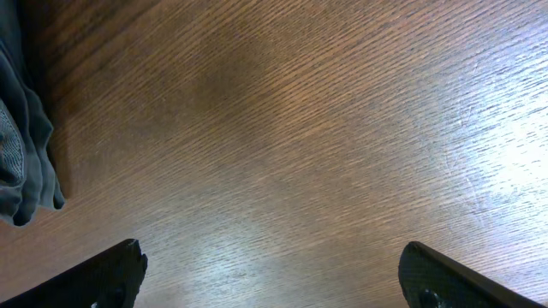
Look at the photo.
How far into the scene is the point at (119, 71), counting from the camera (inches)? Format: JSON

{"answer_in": 7.1}

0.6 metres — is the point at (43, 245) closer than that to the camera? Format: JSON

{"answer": true}

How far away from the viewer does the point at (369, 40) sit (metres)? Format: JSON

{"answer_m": 0.145}

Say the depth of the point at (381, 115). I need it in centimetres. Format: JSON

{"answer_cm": 15.8}

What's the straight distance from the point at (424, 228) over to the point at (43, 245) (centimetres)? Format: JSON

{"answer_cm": 33.4}

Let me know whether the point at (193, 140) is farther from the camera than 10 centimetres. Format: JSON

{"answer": true}

